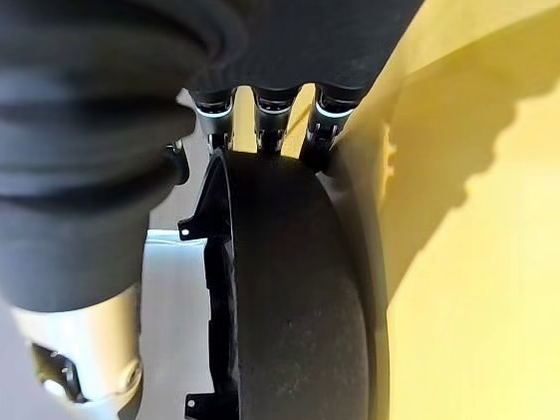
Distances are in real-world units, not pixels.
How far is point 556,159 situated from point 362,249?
80 millimetres

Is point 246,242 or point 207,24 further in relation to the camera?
point 246,242

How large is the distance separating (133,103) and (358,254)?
0.424 ft

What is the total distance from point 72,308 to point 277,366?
72 millimetres

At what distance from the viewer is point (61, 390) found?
0.090 m

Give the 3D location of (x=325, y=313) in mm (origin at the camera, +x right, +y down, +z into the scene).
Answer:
(19, 44, 132)

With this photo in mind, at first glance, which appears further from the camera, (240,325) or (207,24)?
(240,325)

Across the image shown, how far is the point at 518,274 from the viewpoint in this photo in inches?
4.78

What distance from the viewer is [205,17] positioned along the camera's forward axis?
6.6cm

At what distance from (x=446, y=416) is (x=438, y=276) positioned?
5.7 centimetres

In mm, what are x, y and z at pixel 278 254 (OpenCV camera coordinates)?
(-1, 19, 133)

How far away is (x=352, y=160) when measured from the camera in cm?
16.5

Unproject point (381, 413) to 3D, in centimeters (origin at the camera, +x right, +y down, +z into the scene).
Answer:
(4.7, 9.4, 14.4)

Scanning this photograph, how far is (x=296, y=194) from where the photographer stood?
0.494 ft

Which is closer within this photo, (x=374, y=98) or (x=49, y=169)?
(x=49, y=169)

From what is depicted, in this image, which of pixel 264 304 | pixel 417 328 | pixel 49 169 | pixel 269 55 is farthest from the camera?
pixel 417 328

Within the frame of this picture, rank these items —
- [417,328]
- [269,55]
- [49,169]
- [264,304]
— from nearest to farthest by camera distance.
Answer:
[49,169]
[269,55]
[264,304]
[417,328]

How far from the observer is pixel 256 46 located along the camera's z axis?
0.092 metres

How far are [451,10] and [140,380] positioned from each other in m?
0.182

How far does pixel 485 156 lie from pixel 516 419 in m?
0.099

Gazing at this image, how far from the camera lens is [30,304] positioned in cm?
8.1

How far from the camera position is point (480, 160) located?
0.437ft

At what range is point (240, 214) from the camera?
0.437ft
